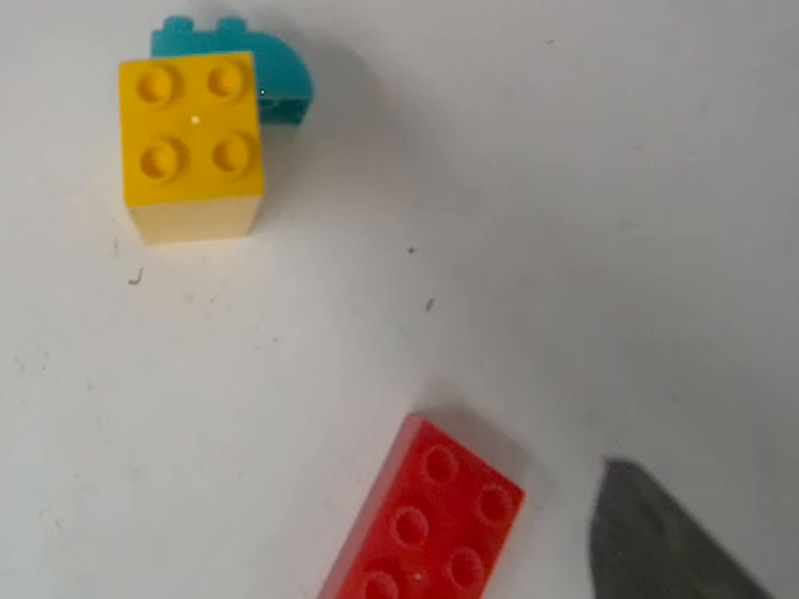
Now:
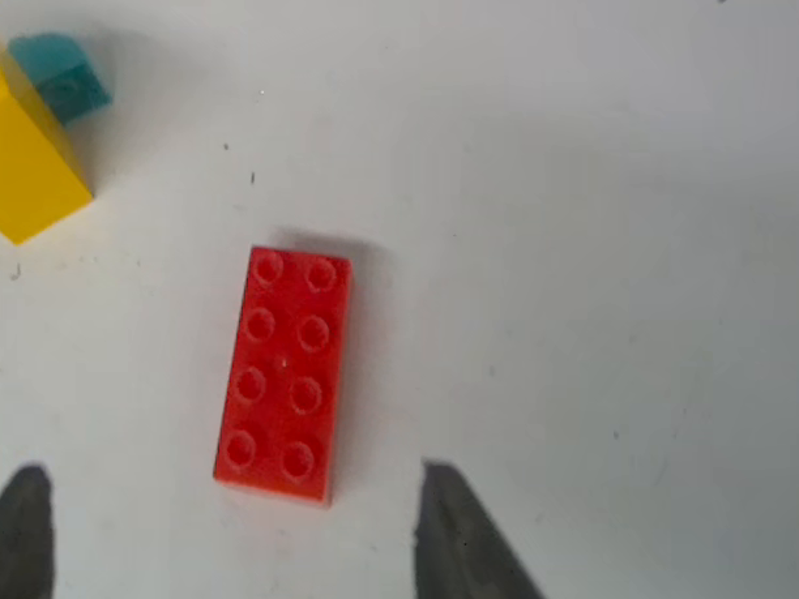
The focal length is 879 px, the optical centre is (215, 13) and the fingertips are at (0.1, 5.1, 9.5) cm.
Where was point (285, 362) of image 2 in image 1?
[420, 579]
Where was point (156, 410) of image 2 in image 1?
[246, 519]
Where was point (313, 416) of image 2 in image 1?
out of view
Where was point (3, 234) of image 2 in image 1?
[135, 226]
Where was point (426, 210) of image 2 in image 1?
[605, 439]
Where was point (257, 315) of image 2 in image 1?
[410, 513]
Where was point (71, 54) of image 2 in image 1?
[293, 80]
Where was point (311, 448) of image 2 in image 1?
out of view
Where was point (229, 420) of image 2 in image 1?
out of view
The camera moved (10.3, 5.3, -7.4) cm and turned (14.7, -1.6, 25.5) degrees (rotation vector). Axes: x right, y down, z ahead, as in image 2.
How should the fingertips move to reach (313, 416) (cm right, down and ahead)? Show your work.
Match in image 1: out of view, so can't triangulate
Depth ≈ 25.6 cm
Right of the camera ≈ 2.9 cm
Down from the camera ≈ 11.0 cm
Offset = (right, down, depth) − fingertips = (2.9, 11.0, 25.6) − (0.1, 5.1, 9.5) = (2.8, 5.9, 16.1) cm
If I closed now, would that point be between the fingertips? no
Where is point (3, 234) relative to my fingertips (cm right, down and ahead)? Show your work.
Match in image 1: (135, 226)
Lens distortion: small
With the camera's turn undone = (135, 226) rotated by (-14.7, 1.6, -25.5) degrees = (315, 489)
Parallax in x = 315 − 3 = 312 px
Pixels from centre = 315 − 215 = 100 px
Depth = (focal length × move right − pixels from centre × move ahead) / parallax = (879 × 10.3 − 100 × (-7.4)) / 312 = (9053.7 − (-740)) / 312 = 9793.7 / 312 = 31.4 cm
Right of the camera ≈ -7.6 cm
Down from the camera ≈ 7.4 cm
Offset = (right, down, depth) − fingertips = (-7.6, 7.4, 31.4) − (0.1, 5.1, 9.5) = (-7.7, 2.3, 21.9) cm
If I closed now, would that point be between the fingertips? no
